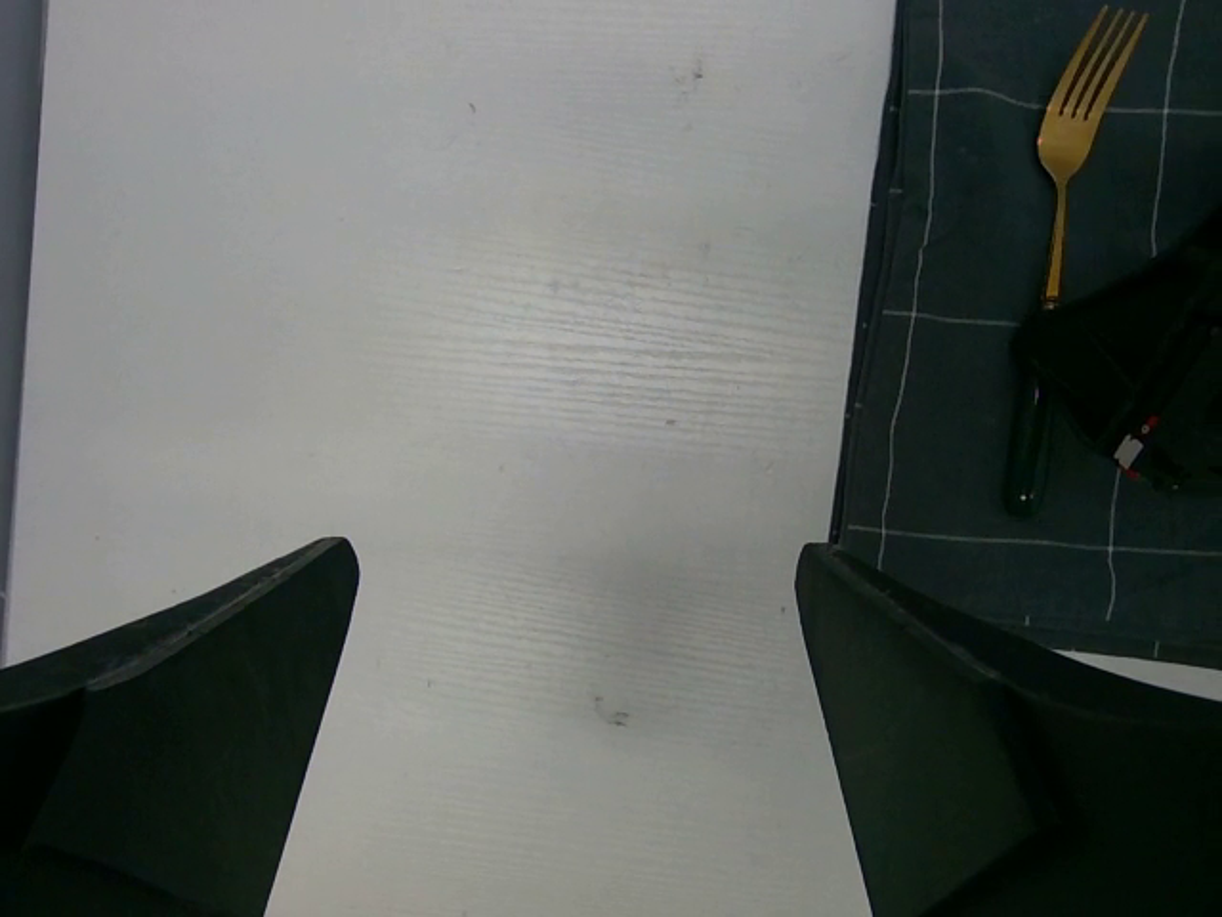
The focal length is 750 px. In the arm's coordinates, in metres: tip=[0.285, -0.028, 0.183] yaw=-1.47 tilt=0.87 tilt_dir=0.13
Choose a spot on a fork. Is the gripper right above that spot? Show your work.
Fork: at (1079, 100)
Going straight down, the gripper lands at: (607, 505)
Error right in the image ≈ 0.187 m
Error up in the image ≈ 0.162 m
Image right, in the arm's axes = (cos(yaw), sin(yaw)) = (cos(-1.47), sin(-1.47)) = (0.101, -0.995)
Image up, in the arm's axes = (-sin(yaw), cos(yaw)) = (0.995, 0.101)
Move = error right * image right + error up * image up = 0.187 * (0.101, -0.995) + 0.162 * (0.995, 0.101) = (0.180, -0.170) m
Target = tip + move = (0.285, -0.028) + (0.180, -0.170) = (0.465, -0.198) m
Length of the move = sqrt(0.180^2 + (-0.170)^2) = 0.248 m
Lined up (within 0.02 m)? 0.248 >= 0.02, so no
